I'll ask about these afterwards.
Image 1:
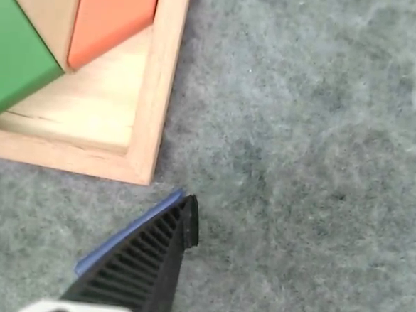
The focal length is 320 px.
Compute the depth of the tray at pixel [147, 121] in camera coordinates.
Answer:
Measured from the camera, the tray at pixel [147, 121] is 0.121 m away.
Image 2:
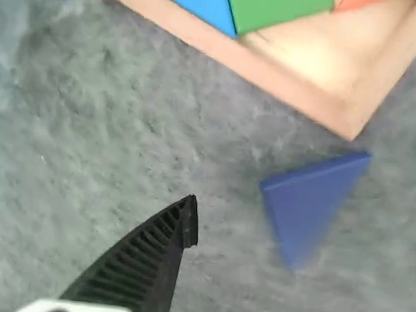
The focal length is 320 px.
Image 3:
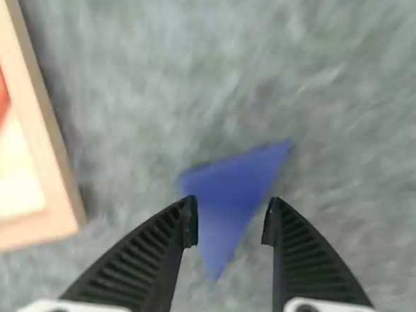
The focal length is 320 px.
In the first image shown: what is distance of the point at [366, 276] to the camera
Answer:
The camera is separated from the point at [366, 276] by 0.141 m.
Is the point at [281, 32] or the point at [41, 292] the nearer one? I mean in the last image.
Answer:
Of the point at [281, 32] and the point at [41, 292], the camera is closer to the point at [281, 32].
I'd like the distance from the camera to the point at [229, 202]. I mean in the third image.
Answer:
The point at [229, 202] is at a depth of 0.137 m.
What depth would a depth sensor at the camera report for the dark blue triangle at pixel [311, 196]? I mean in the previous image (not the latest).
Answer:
Relative to the camera, the dark blue triangle at pixel [311, 196] sits at a depth of 0.143 m.
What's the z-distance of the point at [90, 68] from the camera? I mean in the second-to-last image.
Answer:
The depth of the point at [90, 68] is 0.135 m.
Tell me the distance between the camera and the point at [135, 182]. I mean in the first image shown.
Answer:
Looking through the camera, the point at [135, 182] is about 0.121 m away.
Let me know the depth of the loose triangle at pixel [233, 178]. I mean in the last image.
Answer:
The camera sees the loose triangle at pixel [233, 178] at a depth of 0.135 m.
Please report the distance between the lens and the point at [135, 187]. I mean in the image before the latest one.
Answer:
Relative to the camera, the point at [135, 187] sits at a depth of 0.151 m.
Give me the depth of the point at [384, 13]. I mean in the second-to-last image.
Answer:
Looking through the camera, the point at [384, 13] is about 0.125 m away.
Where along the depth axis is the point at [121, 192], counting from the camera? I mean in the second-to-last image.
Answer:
From the look of it, the point at [121, 192] is 0.152 m from the camera.
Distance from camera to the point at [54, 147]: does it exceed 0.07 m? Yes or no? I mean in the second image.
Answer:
yes
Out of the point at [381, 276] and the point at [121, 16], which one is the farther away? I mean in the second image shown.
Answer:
Checking the point at [381, 276] against the point at [121, 16], the farther from the camera turns out to be the point at [381, 276].
